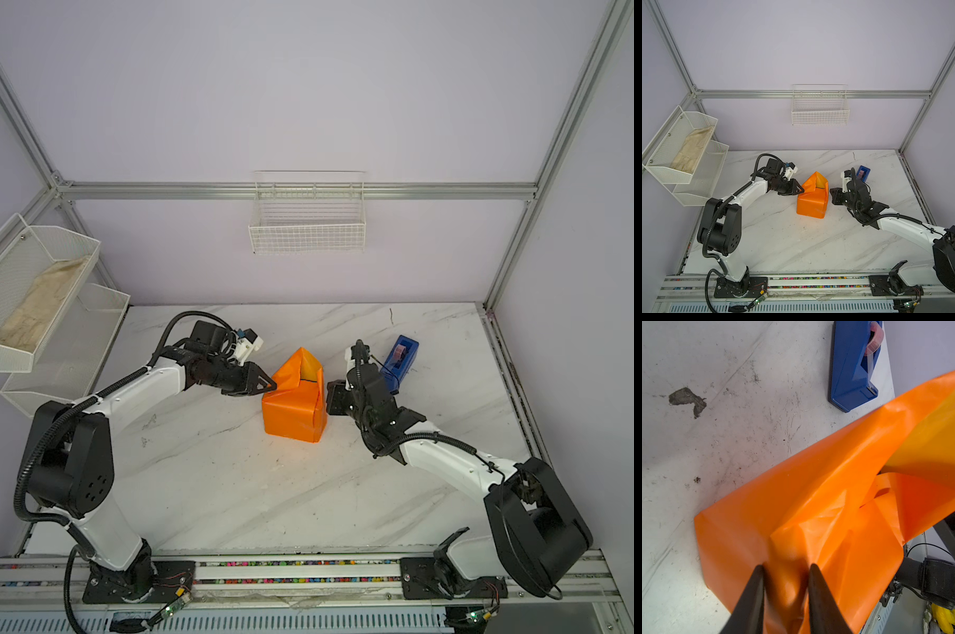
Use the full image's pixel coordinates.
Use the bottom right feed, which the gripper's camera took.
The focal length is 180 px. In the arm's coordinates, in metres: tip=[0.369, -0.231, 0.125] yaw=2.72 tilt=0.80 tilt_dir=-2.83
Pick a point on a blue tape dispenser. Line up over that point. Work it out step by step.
Blue tape dispenser: pixel (852, 367)
Spot straight below the gripper: (785, 577)
Error right in the image ≈ 0.201 m
Error up in the image ≈ 0.223 m
Image right, in the arm's axes = (cos(yaw), sin(yaw)) = (cos(2.72), sin(2.72)) = (-0.912, 0.409)
Image up, in the arm's axes = (-sin(yaw), cos(yaw)) = (-0.409, -0.912)
Move = error right · image right + error up · image up = 0.201 · (-0.912, 0.409) + 0.223 · (-0.409, -0.912) = (-0.275, -0.121) m
New position = tip + move = (0.369, -0.231) + (-0.275, -0.121) = (0.094, -0.352) m
Distance to move = √((-0.275)² + (-0.121)²) = 0.300 m
Lined up before the move (within 0.02 m)? 0.300 ≥ 0.02, so no
